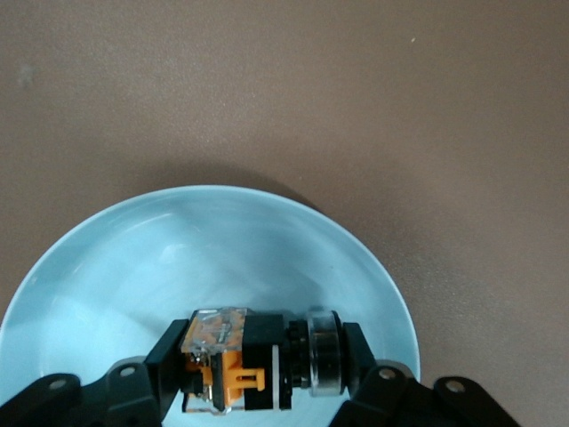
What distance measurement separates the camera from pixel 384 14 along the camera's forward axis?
0.153 metres

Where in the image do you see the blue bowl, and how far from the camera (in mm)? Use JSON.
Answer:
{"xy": [134, 259], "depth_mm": 156}

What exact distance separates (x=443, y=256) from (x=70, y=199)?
0.593 ft

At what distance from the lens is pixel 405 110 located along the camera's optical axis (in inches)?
6.31

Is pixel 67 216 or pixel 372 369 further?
pixel 67 216

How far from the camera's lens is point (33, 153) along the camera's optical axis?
0.497ft

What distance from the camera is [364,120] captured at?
0.160m

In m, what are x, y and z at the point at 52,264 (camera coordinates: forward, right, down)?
(0.145, -0.100, 0.020)

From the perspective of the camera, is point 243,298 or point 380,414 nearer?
point 380,414

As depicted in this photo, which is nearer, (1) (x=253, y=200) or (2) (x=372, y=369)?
(2) (x=372, y=369)

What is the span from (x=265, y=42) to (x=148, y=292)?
0.411ft

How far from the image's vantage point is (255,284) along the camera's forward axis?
0.165 m

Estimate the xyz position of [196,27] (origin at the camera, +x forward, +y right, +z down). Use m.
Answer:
(0.148, -0.039, -0.082)

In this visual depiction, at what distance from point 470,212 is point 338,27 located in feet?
0.356

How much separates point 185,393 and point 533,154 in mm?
194

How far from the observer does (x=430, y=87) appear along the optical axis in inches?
6.28

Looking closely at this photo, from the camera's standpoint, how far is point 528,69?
161mm

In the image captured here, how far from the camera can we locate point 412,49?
0.156 metres

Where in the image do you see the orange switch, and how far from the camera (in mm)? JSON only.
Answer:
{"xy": [252, 360], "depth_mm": 133}
